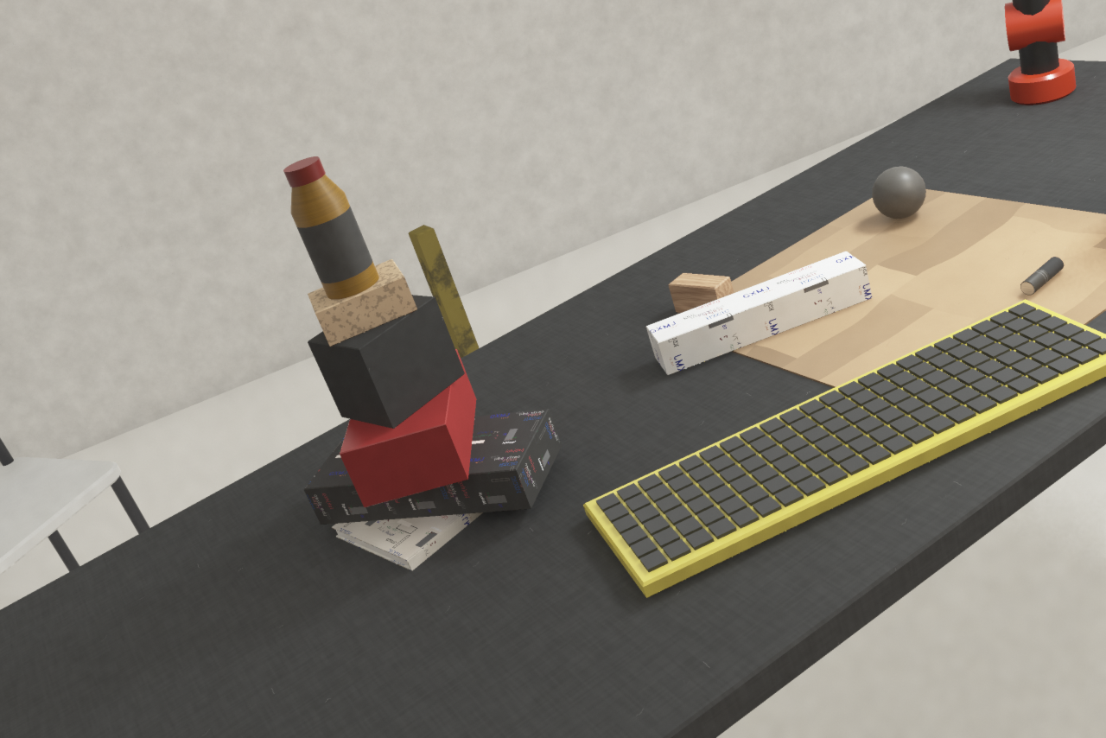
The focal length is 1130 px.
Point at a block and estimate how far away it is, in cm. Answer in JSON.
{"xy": [698, 290], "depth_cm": 117.6}
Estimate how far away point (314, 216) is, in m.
0.890
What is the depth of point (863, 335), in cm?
105.5
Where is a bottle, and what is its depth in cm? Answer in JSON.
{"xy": [329, 231], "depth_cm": 89.6}
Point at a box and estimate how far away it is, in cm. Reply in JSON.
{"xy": [413, 448], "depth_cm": 92.9}
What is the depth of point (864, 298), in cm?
111.1
